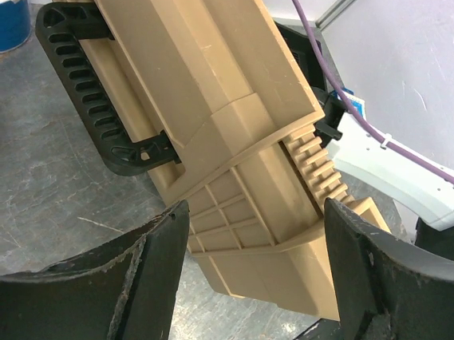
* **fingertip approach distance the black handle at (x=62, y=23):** 14.4 centimeters
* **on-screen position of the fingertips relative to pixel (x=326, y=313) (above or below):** Above
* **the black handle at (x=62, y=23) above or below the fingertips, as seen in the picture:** Above
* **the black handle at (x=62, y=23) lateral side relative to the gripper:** Left
